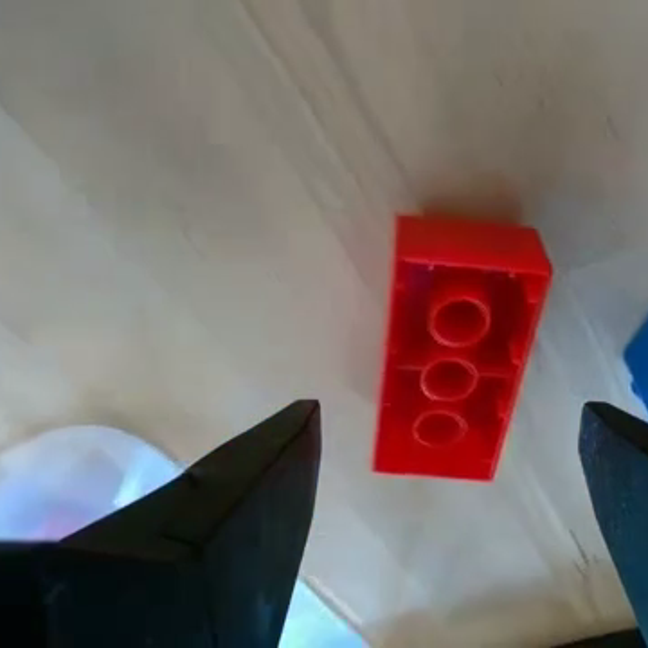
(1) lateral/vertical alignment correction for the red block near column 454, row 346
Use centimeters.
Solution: Pointing the fingers straight at the red block near column 454, row 346 calls for a shift of 0.0 cm to the left and 0.9 cm up.
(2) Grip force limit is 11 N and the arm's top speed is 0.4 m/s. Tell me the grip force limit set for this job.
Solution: The grip force limit is 11 N.
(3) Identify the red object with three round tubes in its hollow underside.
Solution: It is a toy building brick lying upside down.
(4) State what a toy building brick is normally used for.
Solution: It is normally used for snapping together with other bricks to build models and structures.
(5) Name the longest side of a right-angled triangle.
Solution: The hypotenuse
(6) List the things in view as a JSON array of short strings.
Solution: ["red toy brick", "blue object at the right edge", "two dark gripper fingers", "shiny pale rounded object", "light-coloured surface"]
